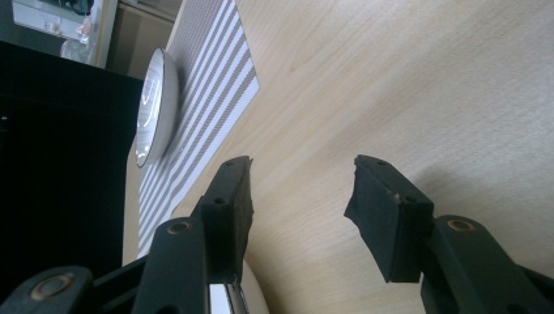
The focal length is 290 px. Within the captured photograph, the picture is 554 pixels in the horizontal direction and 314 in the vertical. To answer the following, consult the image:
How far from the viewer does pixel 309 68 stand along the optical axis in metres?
0.176

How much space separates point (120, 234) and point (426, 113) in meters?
1.666

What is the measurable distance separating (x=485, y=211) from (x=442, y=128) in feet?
0.107

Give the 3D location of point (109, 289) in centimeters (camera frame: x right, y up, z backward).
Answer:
(-3.7, -2.9, -6.2)

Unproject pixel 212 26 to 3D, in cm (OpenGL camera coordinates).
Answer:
(-7.5, 15.1, -33.0)

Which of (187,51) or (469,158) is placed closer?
(469,158)

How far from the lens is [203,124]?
0.317 m

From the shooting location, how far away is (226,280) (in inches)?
3.06

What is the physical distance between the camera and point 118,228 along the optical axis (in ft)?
4.823

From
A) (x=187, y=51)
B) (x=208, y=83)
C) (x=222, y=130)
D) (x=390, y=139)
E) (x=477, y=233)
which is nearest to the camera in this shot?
(x=477, y=233)

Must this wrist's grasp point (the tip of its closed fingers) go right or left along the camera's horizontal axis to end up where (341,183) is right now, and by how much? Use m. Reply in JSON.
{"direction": "right", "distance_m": 0.024}

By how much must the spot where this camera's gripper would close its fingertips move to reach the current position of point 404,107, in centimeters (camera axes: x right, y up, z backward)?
(4.6, 2.7, -0.8)

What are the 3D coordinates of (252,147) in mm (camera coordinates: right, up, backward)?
(-18, 7, -222)

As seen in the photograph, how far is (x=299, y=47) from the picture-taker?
186 millimetres

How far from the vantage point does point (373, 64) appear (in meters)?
0.136

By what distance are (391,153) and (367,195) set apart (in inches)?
1.74

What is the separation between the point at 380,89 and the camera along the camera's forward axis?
0.131m

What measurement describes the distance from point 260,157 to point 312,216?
6.9 centimetres

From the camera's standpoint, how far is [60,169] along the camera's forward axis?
1.394 metres

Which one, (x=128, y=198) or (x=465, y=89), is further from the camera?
(x=128, y=198)

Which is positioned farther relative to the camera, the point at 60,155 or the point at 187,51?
the point at 60,155

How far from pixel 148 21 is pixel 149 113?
1556 millimetres

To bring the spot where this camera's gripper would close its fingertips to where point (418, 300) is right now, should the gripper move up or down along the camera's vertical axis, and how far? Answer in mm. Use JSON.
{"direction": "down", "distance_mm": 47}

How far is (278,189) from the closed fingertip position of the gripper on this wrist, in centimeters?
7.7

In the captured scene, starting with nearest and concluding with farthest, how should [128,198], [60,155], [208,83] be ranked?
[208,83] → [128,198] → [60,155]

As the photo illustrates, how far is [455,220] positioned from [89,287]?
3.19 inches

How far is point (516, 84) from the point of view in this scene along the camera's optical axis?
0.090 m
